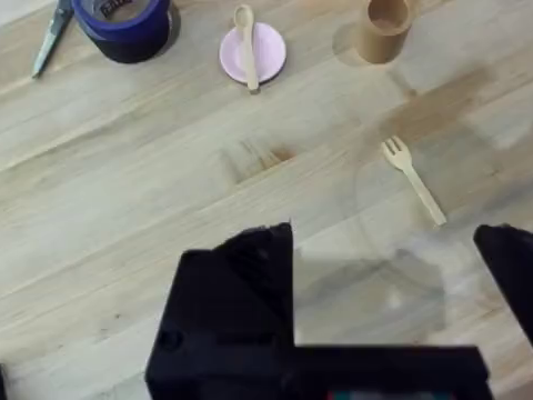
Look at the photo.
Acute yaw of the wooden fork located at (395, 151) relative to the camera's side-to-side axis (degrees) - 66 deg
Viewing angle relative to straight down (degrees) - 12 deg
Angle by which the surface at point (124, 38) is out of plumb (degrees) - 1 deg
